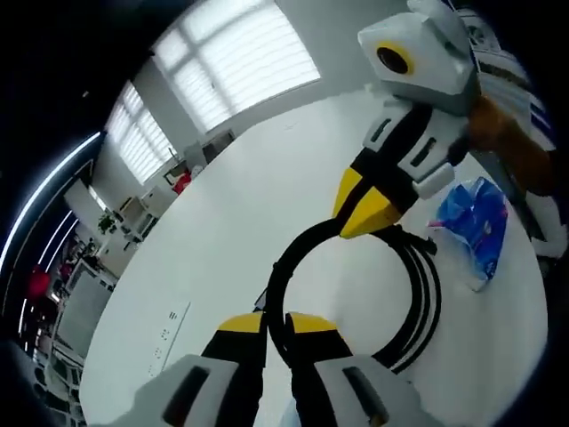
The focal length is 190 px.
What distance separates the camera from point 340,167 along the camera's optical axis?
0.390 m

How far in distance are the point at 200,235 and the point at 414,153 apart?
47.3cm

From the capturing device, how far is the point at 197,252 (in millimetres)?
404

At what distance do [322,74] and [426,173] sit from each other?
1.998 m

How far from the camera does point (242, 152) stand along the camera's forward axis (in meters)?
0.894

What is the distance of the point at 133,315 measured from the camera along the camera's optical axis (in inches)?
13.66

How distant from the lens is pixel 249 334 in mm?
78

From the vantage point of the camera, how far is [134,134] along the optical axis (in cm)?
253.3

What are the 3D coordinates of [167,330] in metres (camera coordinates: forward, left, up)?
(0.267, 0.214, -0.197)

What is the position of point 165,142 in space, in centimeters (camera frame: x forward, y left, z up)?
(257.7, 198.0, 141.3)

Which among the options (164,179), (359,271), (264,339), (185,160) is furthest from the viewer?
(164,179)

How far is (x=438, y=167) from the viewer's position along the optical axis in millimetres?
82

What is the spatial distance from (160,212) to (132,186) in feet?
7.231

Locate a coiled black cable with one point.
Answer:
[420,294]

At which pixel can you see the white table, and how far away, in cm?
(213, 240), 40.8 cm

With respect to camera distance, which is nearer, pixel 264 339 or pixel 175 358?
pixel 264 339

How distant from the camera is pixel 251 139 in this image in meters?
1.075

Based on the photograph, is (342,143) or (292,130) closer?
(342,143)

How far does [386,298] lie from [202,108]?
8.857 feet

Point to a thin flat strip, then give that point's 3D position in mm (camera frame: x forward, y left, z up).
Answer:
(169, 331), at (265, 207, -196)
